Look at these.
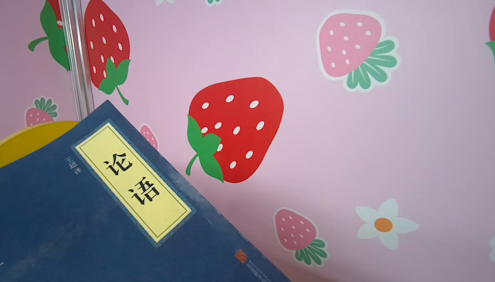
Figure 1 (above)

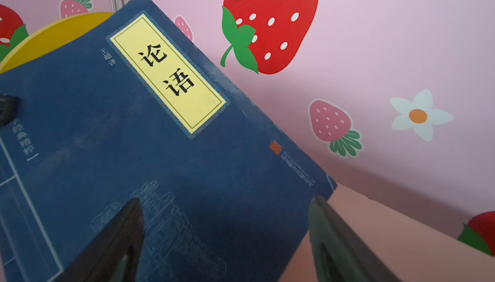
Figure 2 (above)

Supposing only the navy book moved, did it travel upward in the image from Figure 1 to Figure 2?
yes
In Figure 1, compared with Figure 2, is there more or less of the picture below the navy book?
less
